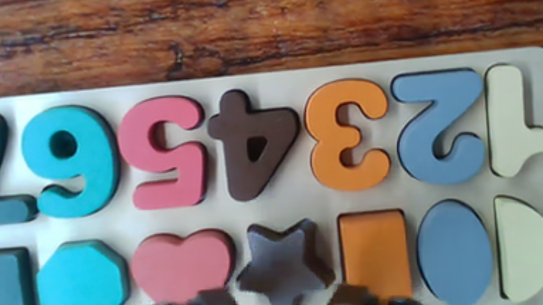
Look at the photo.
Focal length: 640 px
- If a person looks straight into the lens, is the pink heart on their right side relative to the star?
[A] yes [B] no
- [A] yes
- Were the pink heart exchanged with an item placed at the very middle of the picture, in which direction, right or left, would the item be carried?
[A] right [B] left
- [B] left
